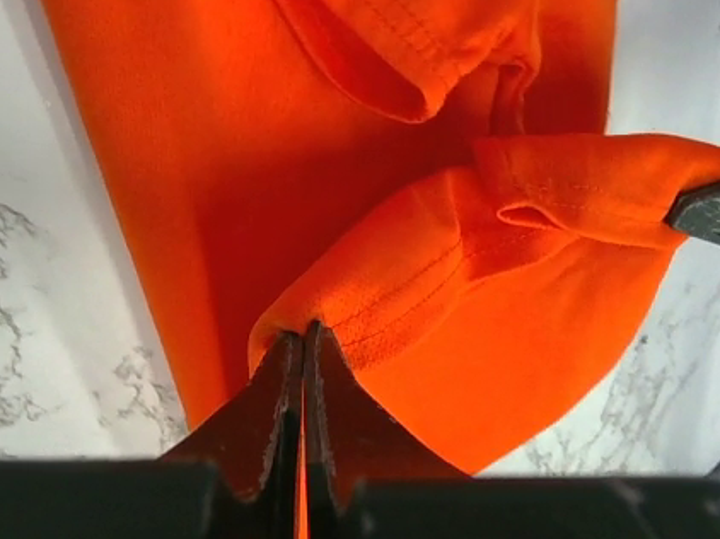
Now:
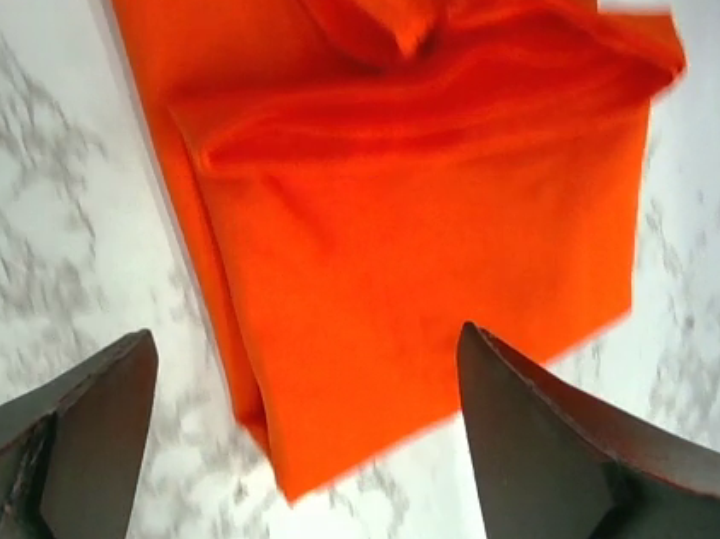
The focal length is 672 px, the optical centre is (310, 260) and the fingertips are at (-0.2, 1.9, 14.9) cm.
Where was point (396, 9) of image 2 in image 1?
[422, 54]
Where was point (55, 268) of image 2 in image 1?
out of view
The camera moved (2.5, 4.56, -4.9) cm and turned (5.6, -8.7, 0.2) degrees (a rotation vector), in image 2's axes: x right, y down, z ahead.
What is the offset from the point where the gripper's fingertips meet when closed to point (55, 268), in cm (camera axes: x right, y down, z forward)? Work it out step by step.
Match in image 1: out of view, so can't triangulate
Depth ≈ 22.8 cm
Right of the camera = (x - centre x) × depth / focal length = (55 - 310) × 22.8 / 672 = -8.7 cm
Down from the camera = (y - centre y) × depth / focal length = (268 - 260) × 22.8 / 672 = 0.3 cm
Offset = (right, down, depth) - fingertips = (-8.7, 0.3, 22.8) - (-0.2, 1.9, 14.9) = (-8.5, -1.6, 7.9) cm
Between the fingers? no
